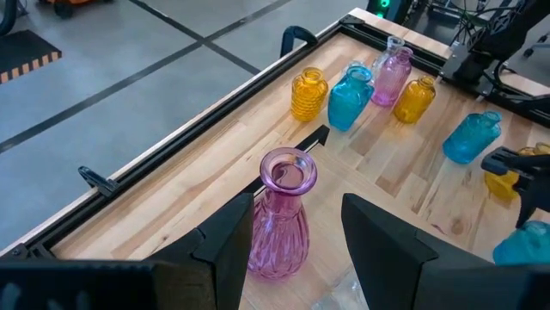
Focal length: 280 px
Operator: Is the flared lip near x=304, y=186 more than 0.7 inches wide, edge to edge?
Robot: Yes
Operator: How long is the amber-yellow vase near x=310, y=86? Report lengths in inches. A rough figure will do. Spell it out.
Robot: Four inches
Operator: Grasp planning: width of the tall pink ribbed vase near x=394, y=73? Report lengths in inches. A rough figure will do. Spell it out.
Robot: Two inches
